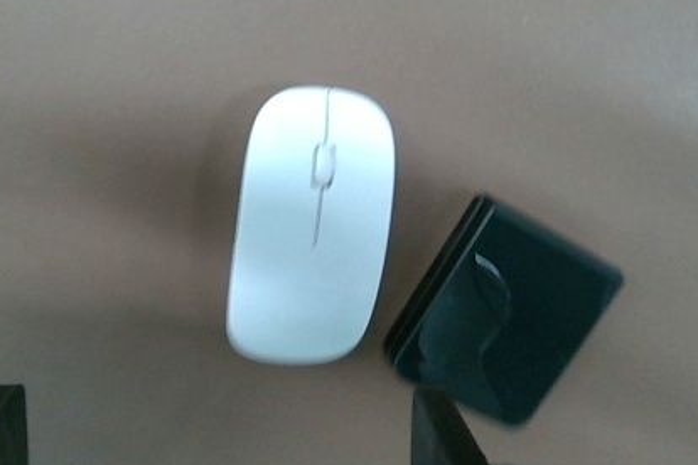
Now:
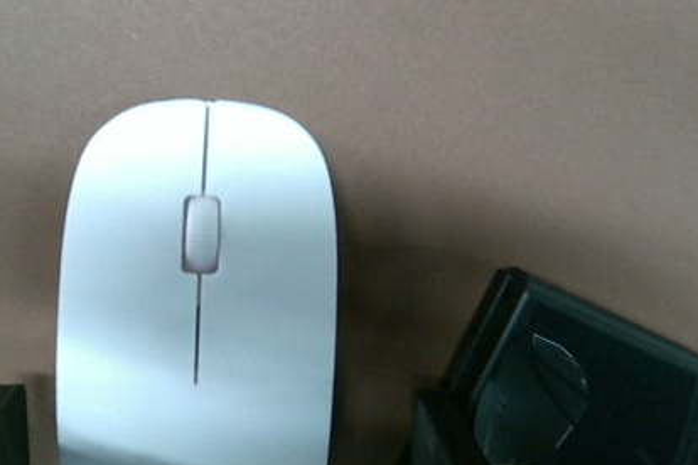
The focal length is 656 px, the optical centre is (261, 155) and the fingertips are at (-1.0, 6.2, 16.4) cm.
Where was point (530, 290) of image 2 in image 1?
[494, 209]
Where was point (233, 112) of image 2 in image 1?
[342, 96]
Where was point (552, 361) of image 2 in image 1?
[488, 276]
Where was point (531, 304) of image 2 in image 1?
[493, 219]
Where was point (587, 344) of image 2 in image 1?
[518, 253]
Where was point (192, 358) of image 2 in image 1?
[313, 235]
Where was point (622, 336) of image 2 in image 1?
[539, 240]
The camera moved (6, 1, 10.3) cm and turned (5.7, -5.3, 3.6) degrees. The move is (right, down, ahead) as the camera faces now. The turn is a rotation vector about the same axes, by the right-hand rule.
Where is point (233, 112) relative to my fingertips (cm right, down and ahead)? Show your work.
In image 1: (342, 96)
Lens distortion: small
Without the rotation = (342, 96) rotated by (-5.7, 5.3, -3.6) degrees = (402, 154)
Parallax in x = 402 - 233 = 169 px
Pixels from centre = 402 - 261 = 141 px
Depth = (focal length * move right - pixels from centre * move ahead) / parallax = (656 * 6 - 141 * 10.3) / 169 = (3936 - 1452.3) / 169 = 2483.7 / 169 = 14.7 cm
Right of the camera = (x - centre x) * depth / focal length = (233 - 261) * 14.7 / 656 = -0.6 cm
Down from the camera = (y - centre y) * depth / focal length = (112 - 155) * 14.7 / 656 = -1.0 cm
From the fingertips = (right, down, depth) - fingertips = (-0.6, -1.0, 14.7) - (-1.0, 6.2, 16.4) = (0.4, -7.2, -1.7) cm
Between the fingers? no
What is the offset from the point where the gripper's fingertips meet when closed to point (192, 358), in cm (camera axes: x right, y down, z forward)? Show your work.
In image 1: (313, 235)
Lens distortion: small
Without the rotation = (313, 235) rotated by (-5.7, 5.3, -3.6) degrees = (383, 298)
Parallax in x = 383 - 192 = 191 px
Pixels from centre = 383 - 261 = 122 px
Depth = (focal length * move right - pixels from centre * move ahead) / parallax = (656 * 6 - 122 * 10.3) / 191 = (3936 - 1256.6) / 191 = 2679.4 / 191 = 14.0 cm
Right of the camera = (x - centre x) * depth / focal length = (192 - 261) * 14.0 / 656 = -1.5 cm
Down from the camera = (y - centre y) * depth / focal length = (358 - 155) * 14.0 / 656 = 4.3 cm
From the fingertips = (right, down, depth) - fingertips = (-1.5, 4.3, 14.0) - (-1.0, 6.2, 16.4) = (-0.5, -1.9, -2.4) cm
Between the fingers? no
